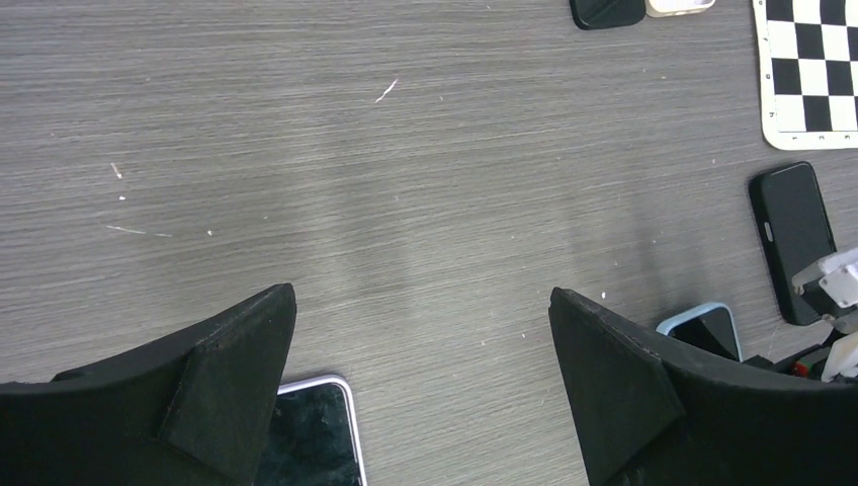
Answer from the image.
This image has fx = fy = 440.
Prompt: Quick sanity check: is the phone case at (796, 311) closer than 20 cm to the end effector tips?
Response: no

